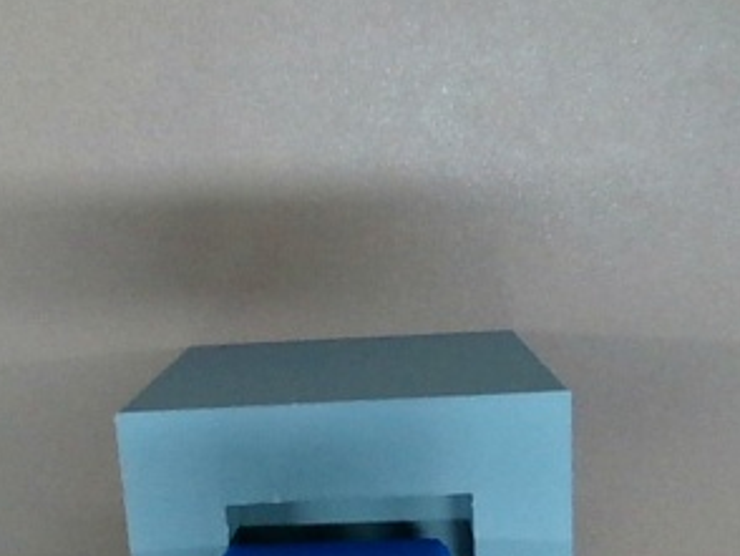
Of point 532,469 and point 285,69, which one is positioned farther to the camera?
point 285,69

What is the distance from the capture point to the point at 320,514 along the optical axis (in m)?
0.192

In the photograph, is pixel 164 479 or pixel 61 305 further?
pixel 61 305

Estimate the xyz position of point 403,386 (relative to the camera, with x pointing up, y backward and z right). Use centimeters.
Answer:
(-2.2, -19.8, 0.7)

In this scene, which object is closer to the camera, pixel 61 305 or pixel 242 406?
pixel 242 406

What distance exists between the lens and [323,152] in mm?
262

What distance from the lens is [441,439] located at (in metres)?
0.186

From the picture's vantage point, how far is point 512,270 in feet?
0.866

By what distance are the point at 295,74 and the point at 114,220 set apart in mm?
62

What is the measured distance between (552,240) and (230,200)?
8.7 cm

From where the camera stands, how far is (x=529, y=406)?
0.609 feet

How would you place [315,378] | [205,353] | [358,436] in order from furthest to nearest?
[205,353] → [315,378] → [358,436]

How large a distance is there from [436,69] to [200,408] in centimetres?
11.9

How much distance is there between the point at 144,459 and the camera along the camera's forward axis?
0.615ft

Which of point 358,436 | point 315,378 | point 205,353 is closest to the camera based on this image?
point 358,436

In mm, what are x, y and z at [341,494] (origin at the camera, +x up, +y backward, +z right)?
(-43, -187, -6)

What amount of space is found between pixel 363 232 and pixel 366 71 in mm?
42

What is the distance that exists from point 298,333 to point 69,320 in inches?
2.44

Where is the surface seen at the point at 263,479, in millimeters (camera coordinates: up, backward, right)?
(-39, -187, -21)

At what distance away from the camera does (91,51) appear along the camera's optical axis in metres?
0.261

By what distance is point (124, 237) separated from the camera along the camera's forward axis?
0.264 m

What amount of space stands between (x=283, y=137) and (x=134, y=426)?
4.02 inches

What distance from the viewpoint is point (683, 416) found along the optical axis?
0.875 ft
